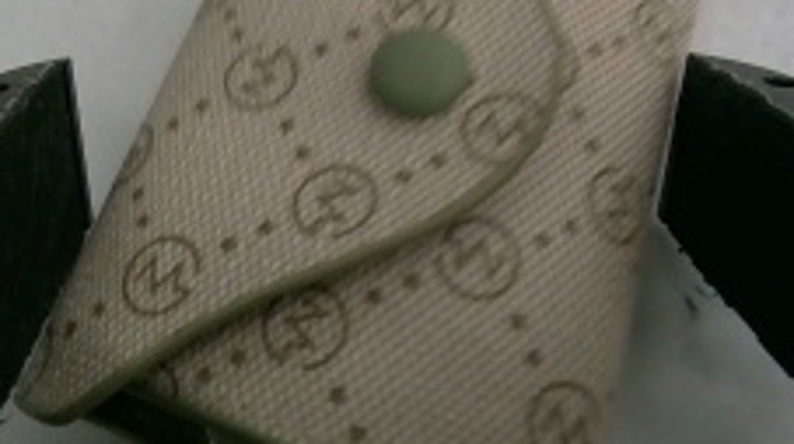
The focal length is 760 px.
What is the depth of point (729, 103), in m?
0.080
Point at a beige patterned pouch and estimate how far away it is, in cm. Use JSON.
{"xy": [348, 291], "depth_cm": 7.3}
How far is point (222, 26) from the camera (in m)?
0.088
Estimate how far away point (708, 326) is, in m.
0.095
